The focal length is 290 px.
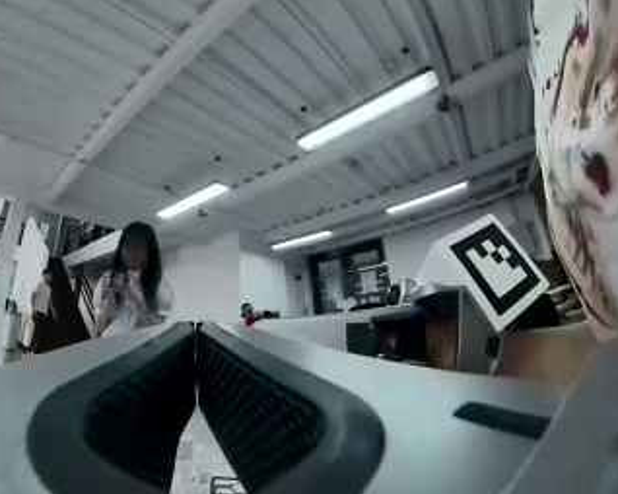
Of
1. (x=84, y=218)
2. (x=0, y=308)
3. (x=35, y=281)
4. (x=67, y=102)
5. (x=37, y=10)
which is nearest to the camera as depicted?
(x=37, y=10)

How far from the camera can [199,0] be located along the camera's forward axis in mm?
1376

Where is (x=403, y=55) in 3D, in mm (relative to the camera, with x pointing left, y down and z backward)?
(-913, -1543, -2280)

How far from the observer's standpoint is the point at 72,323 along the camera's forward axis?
530.3 centimetres

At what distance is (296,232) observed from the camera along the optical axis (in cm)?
594.3

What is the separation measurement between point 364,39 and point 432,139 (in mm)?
2058

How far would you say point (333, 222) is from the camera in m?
5.604

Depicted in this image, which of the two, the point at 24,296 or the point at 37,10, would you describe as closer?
the point at 37,10

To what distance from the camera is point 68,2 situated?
0.999 metres

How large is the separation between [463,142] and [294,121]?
2.421 meters

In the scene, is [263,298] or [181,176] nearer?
[181,176]

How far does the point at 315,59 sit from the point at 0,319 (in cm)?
456.8

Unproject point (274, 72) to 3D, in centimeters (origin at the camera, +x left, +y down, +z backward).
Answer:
(19.9, -141.7, -216.8)

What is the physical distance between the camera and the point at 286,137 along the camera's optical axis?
3.101 metres

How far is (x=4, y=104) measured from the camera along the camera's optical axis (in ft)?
4.882

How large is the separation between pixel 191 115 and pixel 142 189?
184.8cm

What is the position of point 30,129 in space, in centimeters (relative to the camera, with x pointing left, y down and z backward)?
(281.0, -114.0, -191.9)

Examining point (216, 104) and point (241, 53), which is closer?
point (241, 53)

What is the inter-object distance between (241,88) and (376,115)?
1.153 meters

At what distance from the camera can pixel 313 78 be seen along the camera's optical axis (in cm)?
233.5

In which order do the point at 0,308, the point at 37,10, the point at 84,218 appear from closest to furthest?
the point at 37,10 < the point at 0,308 < the point at 84,218

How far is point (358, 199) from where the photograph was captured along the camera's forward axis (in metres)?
5.262

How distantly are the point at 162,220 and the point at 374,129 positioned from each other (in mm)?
3741
